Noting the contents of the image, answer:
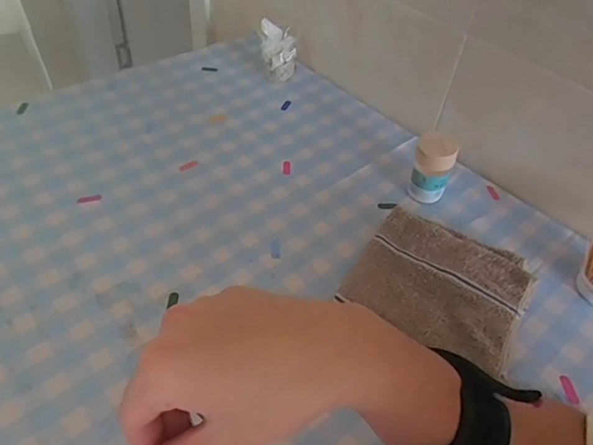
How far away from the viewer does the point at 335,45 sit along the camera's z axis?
0.747 meters

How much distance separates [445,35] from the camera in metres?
0.619

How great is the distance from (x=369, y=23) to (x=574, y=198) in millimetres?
375

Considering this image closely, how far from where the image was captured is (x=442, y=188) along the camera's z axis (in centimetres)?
60.1

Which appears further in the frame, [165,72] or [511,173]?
[165,72]

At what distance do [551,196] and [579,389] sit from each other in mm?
304

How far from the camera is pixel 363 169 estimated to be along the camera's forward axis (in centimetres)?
66.2

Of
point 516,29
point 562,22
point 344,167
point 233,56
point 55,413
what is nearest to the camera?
point 55,413

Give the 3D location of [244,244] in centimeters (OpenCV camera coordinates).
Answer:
(-6.1, 2.6, 56.0)

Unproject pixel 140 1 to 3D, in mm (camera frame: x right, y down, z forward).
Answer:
(-517, -734, 1571)

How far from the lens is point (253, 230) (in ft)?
1.885

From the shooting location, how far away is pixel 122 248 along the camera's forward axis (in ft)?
1.787

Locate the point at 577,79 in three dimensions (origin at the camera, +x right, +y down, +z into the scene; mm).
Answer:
(300, -153, 505)

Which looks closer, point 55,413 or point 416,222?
point 55,413

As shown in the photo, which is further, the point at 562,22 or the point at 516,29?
the point at 516,29

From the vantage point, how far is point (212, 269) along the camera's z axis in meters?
0.530

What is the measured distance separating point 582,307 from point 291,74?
1.793 feet

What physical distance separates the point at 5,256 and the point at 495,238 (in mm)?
567

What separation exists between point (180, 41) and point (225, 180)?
116.0 centimetres

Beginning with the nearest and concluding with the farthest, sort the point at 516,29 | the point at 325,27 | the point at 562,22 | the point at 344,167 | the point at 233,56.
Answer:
the point at 562,22, the point at 516,29, the point at 344,167, the point at 325,27, the point at 233,56

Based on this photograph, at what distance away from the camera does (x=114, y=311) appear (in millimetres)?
480

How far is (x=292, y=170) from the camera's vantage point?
0.650m

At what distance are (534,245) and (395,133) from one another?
0.256m
